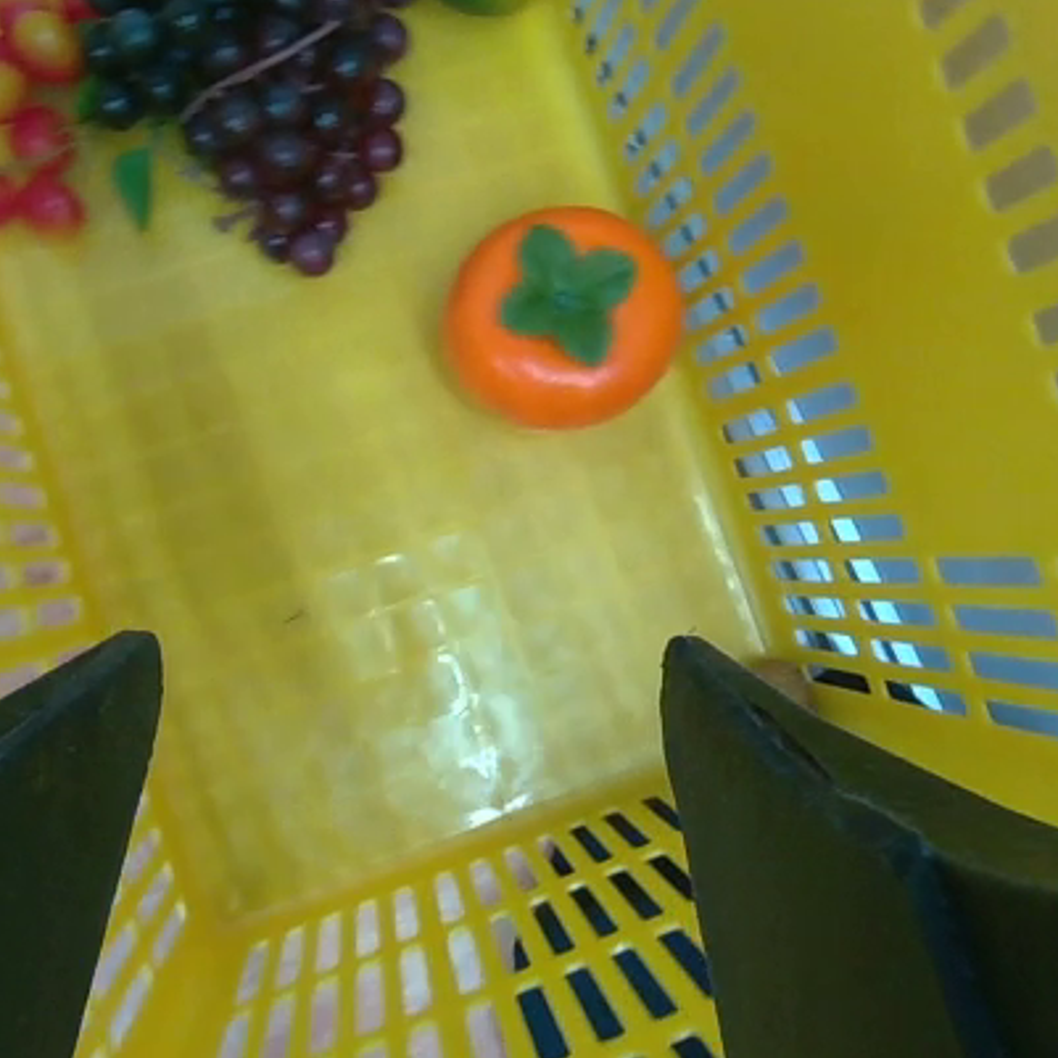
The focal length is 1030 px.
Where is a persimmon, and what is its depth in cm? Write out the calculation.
Location: (560, 331)
Edges: (447, 317), (682, 317)
Apparent span = 682 - 447 = 235 px
Physical span ≈ 8.4 cm
Depth = focal length × physical span / apparent span = 1030 × 8.4 / 235 = 36.8 cm
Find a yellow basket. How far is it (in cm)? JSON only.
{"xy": [977, 470], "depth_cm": 28.2}
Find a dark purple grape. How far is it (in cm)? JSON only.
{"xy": [315, 251], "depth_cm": 38.5}
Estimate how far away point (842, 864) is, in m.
0.083
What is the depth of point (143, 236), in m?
0.404
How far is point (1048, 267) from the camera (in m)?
0.237
